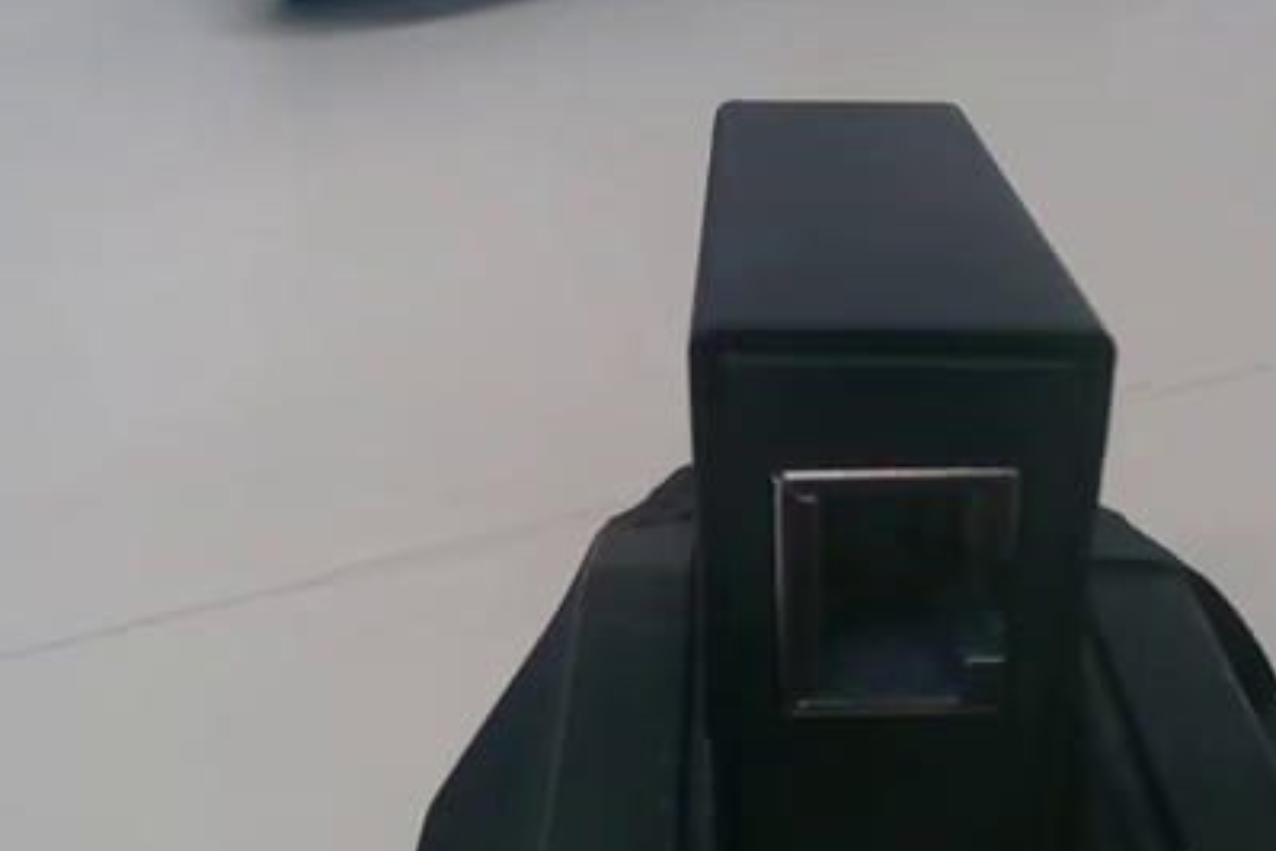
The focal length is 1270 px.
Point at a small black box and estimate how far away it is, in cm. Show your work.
Location: (903, 359)
Endpoints: (701, 623), (1082, 623)
Span in pixels = 1082 - 701 = 381 px
True span ≈ 2.0 cm
Depth = focal length * true span / span in pixels = 1270 * 2.0 / 381 = 6.7 cm
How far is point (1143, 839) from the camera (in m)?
0.060
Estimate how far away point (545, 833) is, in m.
0.059
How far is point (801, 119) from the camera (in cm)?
9.8
